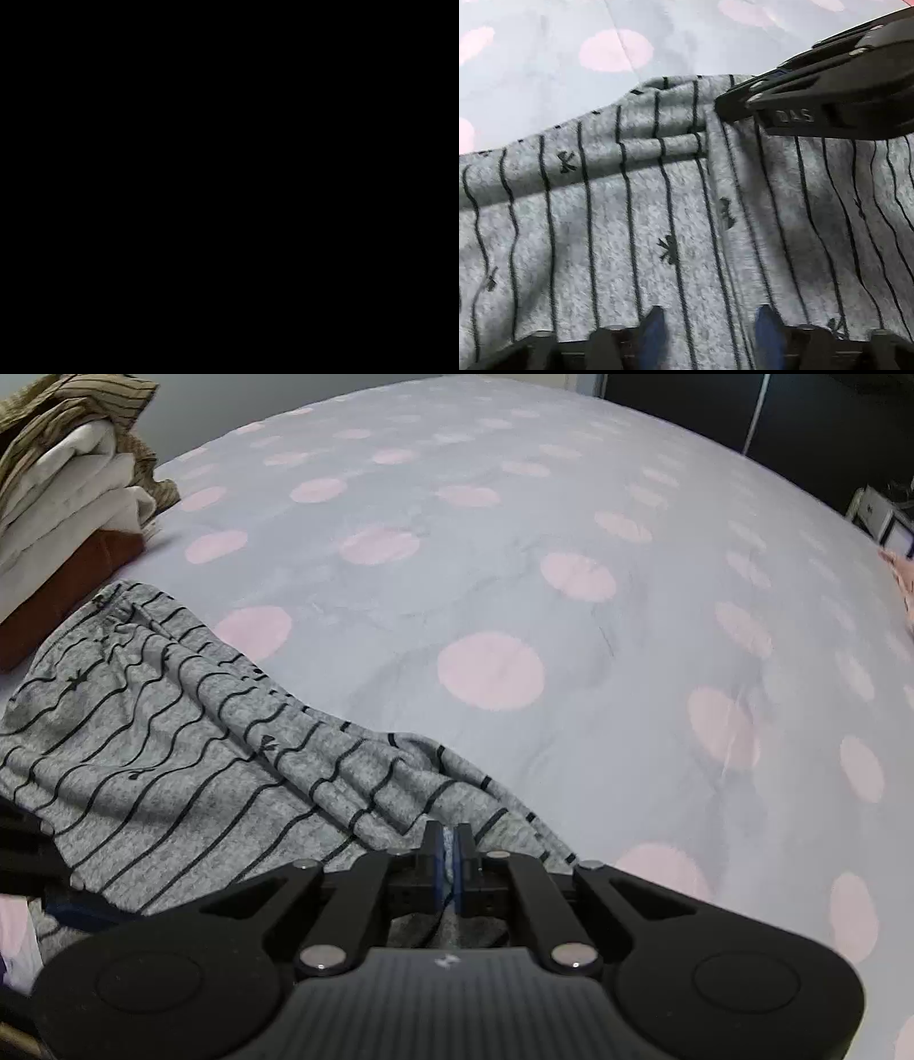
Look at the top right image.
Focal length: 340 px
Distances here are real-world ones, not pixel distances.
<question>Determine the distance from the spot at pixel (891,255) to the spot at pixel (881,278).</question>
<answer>The distance separating the spot at pixel (891,255) and the spot at pixel (881,278) is roughly 2.2 centimeters.</answer>
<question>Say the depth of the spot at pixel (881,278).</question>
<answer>The spot at pixel (881,278) lies at roughly 19.9 centimeters from the camera.</answer>
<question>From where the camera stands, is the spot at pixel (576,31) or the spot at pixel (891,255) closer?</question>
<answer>Comparing the spot at pixel (576,31) and the spot at pixel (891,255), the smaller distance from the camera belongs to the spot at pixel (891,255).</answer>
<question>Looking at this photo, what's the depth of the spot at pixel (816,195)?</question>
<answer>The distance from the camera to the spot at pixel (816,195) comes out to 21.7 centimeters.</answer>
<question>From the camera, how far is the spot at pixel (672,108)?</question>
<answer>The spot at pixel (672,108) is at a depth of 24.2 centimeters.</answer>
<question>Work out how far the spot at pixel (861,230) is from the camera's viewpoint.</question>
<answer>In camera coordinates, the spot at pixel (861,230) has a depth of 21.2 centimeters.</answer>
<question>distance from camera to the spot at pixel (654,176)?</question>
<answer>The spot at pixel (654,176) has a depth from the camera of 22.9 centimeters.</answer>
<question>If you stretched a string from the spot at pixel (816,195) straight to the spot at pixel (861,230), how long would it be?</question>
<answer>Measured in 3D, the distance from the spot at pixel (816,195) to the spot at pixel (861,230) is 4.2 centimeters.</answer>
